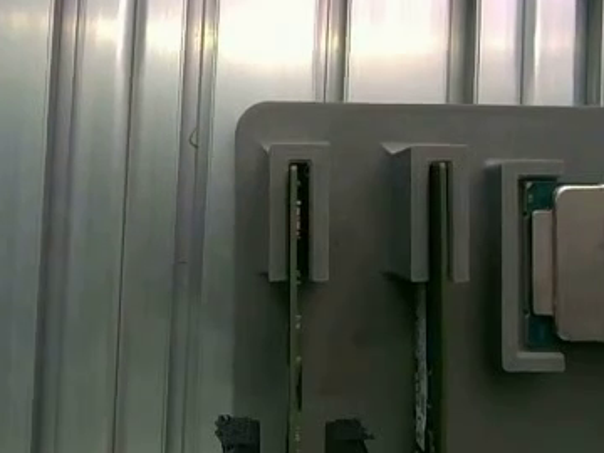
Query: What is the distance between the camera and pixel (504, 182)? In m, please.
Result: 0.186
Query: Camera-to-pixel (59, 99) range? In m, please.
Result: 0.192
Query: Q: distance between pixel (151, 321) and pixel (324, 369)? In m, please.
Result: 0.052
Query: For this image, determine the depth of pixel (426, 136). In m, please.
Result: 0.195
